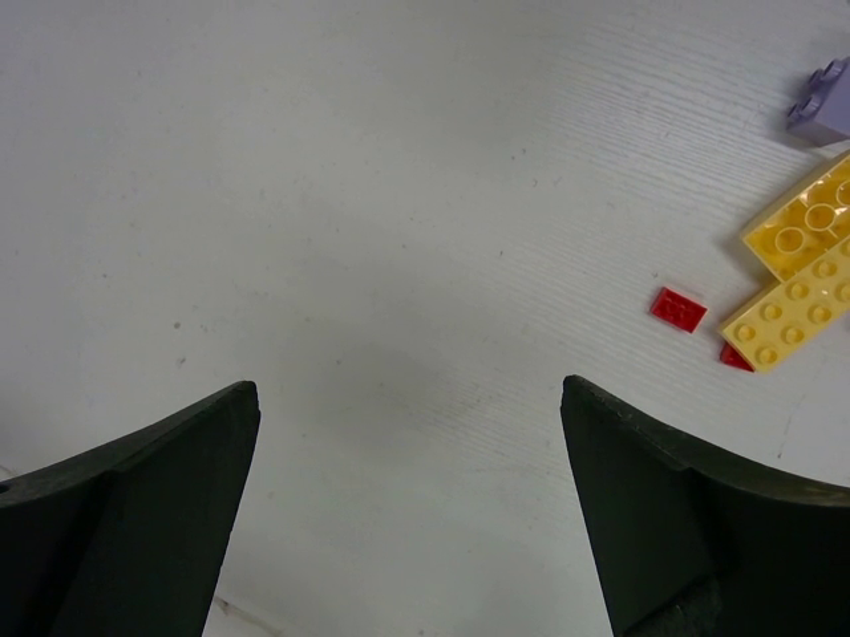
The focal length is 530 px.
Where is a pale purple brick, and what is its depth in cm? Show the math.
Position in the image: (824, 104)
Opposite edges: (817, 69), (817, 143)
Apparent size = 143 - 69 = 74 px
Physical size ~ 3.4 cm
Depth = focal length * physical size / apparent size = 530 * 3.4 / 74 = 24.4 cm
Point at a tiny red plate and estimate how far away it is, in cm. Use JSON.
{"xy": [679, 307], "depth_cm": 28.4}
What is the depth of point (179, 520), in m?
0.102
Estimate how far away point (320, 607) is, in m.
0.402
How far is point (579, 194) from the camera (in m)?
0.292
